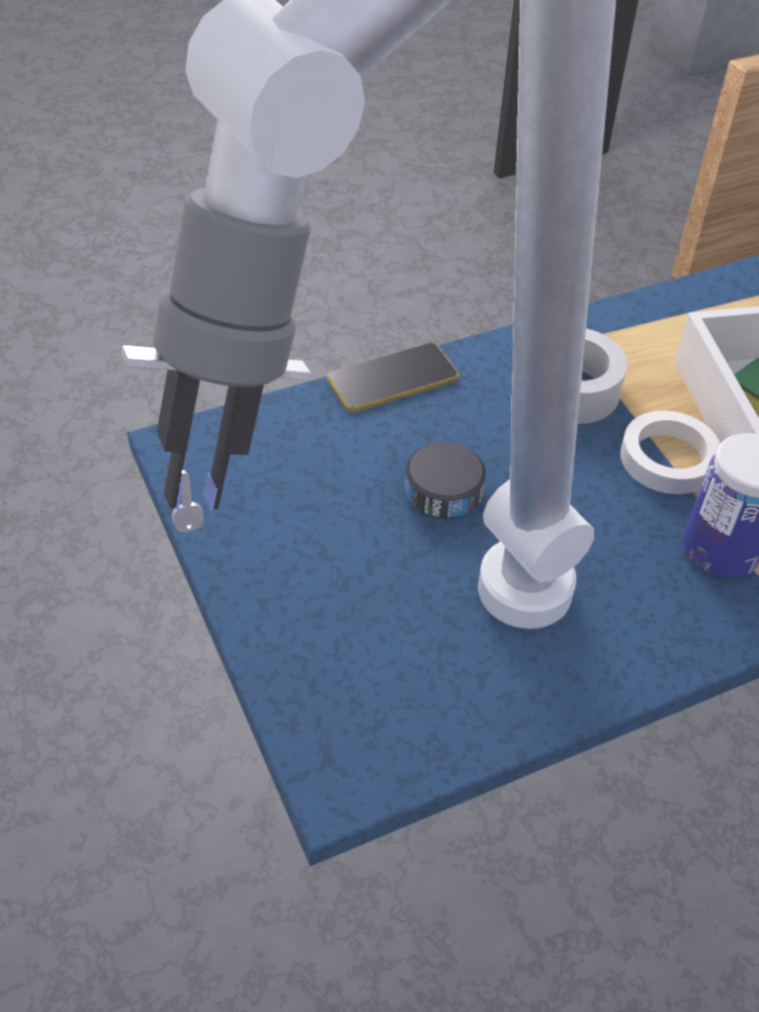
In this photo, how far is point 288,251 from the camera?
63.8 cm

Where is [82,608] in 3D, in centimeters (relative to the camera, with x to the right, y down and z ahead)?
(-54.2, 18.7, 203.3)

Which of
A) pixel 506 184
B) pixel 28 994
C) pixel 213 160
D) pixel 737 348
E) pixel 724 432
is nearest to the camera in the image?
pixel 213 160

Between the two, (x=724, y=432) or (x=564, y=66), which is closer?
(x=564, y=66)

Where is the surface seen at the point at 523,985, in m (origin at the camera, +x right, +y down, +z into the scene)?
(0.208, 0.693, 1.608)

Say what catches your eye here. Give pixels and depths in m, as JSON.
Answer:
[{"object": "can", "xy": [445, 479], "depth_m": 1.164}]

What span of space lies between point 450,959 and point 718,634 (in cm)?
80.0

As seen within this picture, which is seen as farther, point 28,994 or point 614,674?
point 28,994

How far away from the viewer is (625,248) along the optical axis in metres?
2.83

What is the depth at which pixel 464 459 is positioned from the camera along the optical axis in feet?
3.89

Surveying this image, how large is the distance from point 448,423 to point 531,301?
483 millimetres

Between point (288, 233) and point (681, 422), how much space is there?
2.399 ft

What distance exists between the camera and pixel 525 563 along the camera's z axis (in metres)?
1.01

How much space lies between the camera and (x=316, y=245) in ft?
9.18

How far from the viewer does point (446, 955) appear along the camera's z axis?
163.4 centimetres

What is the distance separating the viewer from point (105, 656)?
1.96 meters

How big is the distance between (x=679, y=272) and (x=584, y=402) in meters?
1.61

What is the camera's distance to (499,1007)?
5.207ft
